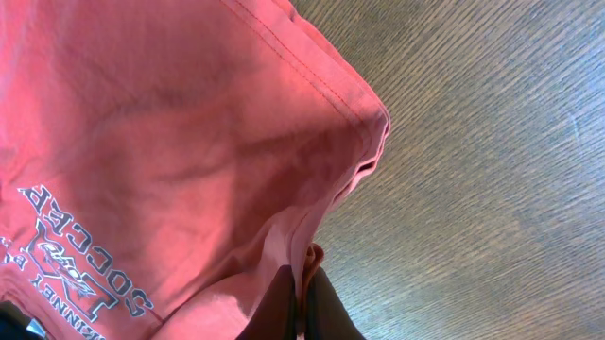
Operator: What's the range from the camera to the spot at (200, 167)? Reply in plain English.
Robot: Looks like 23.8 cm.
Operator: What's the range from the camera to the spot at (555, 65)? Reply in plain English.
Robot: Looks like 13.2 cm.
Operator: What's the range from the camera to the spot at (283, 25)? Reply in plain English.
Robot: Looks like 17.1 cm.
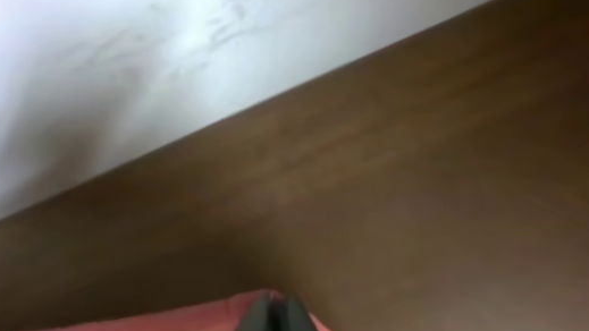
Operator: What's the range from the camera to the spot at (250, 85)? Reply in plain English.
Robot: Looks like 46.1 cm.
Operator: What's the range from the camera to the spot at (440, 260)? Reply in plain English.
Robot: Looks like 39.6 cm.
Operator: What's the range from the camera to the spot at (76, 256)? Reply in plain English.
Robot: Looks like 48.1 cm.
